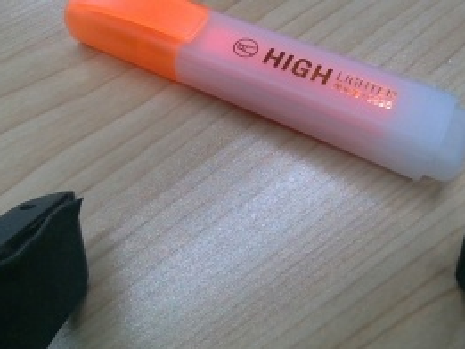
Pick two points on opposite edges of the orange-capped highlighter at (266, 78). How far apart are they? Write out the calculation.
Real size ≈ 2.2 cm
Edge pixels: (254, 110), (283, 36)
Apparent size = √((283 − 254)² + (110 − 36)²) = 79 px
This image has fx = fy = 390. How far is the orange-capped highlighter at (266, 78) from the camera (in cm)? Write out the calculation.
Distance = focal length × real size / apparent size = 390 × 2.2 / 79 = 10.9 cm
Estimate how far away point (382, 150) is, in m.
0.099
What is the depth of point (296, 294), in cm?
9.4
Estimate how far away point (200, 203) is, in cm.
10.3
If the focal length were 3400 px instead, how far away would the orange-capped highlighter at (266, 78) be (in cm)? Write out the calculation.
Distance = focal length × real size / apparent size = 3400 × 2.2 / 79 = 94.7 cm
